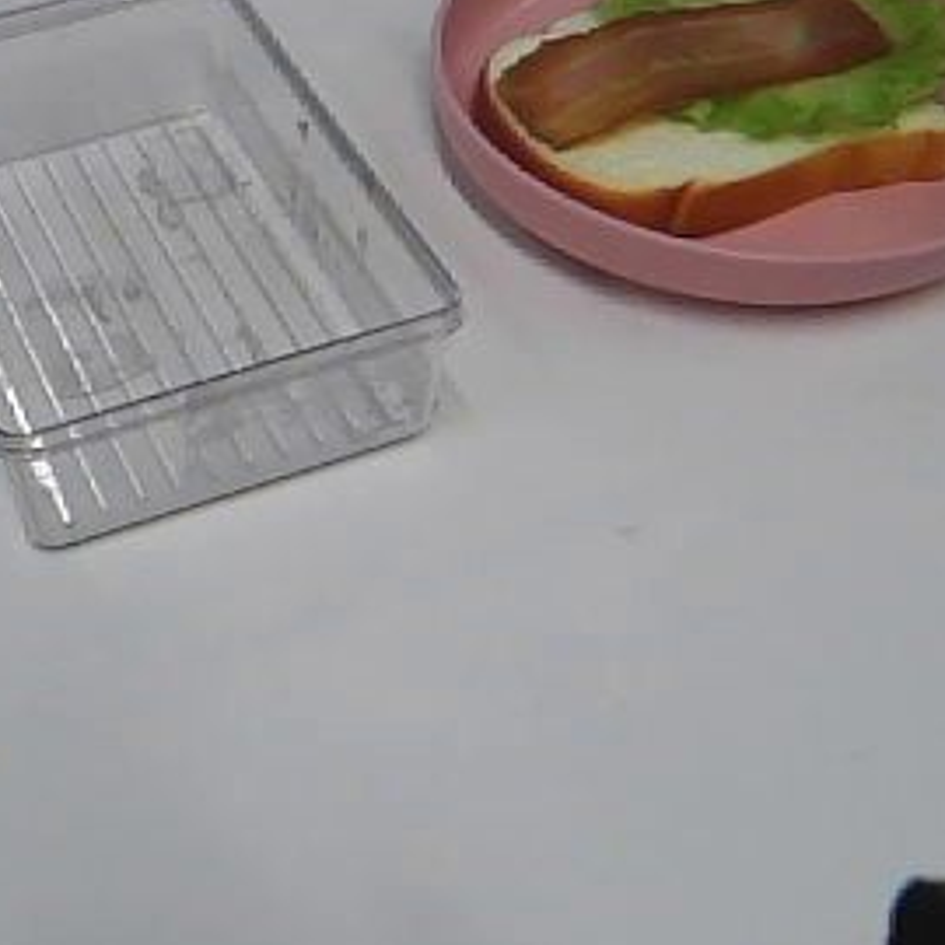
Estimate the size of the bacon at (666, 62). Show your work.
Real size ≈ 12.5 cm
Endpoints: (509, 105), (864, 8)
Size in pixels = √((864 − 509)² + (105 − 8)²) = 368 px
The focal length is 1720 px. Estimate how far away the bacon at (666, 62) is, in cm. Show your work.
Depth = focal length × real size ÷ size in pixels = 1720 × 12.5 ÷ 368 = 58.4 cm
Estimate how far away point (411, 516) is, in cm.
48.1
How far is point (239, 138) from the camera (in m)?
0.592
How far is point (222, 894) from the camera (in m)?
0.405
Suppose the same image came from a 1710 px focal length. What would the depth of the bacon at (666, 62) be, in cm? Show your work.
Depth = focal length × real size ÷ size in pixels = 1710 × 12.5 ÷ 368 = 58.1 cm
